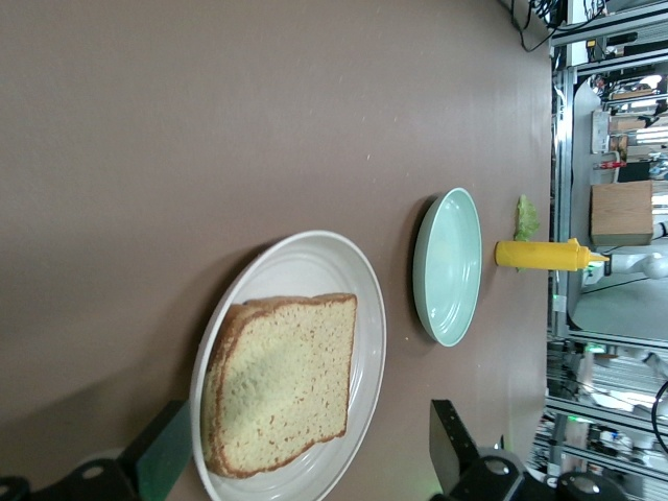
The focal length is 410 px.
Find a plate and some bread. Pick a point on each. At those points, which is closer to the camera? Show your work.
Plate: pixel (449, 245), depth ≈ 55.0 cm
Bread: pixel (277, 383), depth ≈ 26.0 cm
Depths: 26.0 < 55.0
Answer: bread
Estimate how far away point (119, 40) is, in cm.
19.4
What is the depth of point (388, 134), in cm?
41.2
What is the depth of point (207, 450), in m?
0.222
